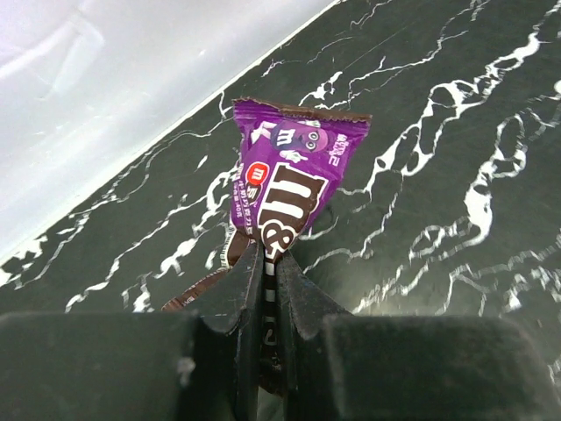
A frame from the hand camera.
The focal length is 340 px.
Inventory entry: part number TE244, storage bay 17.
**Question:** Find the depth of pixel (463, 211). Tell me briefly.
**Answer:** 20.6cm, roughly.

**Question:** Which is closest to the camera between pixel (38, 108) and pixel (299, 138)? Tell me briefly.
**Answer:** Should be pixel (299, 138).

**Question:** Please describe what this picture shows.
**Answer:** A dark gripper is positioned at a purple and brown M&M's packet above a black surface with white veining, with a whitish translucent object at the upper left.

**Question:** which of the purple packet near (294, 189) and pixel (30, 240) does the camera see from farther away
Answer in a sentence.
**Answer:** Pixel (30, 240) is the more distant one.

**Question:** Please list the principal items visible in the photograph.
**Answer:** Candy packet, gripper fingers, marbled surface, whitish translucent object

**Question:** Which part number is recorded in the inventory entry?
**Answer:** The recorded part number is TE244.

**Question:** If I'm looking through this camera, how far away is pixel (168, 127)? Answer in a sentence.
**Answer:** It's roughly 25.3cm from the lens.

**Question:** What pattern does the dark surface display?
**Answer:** The dark surface displays a marble-like pattern of irregular white veins.

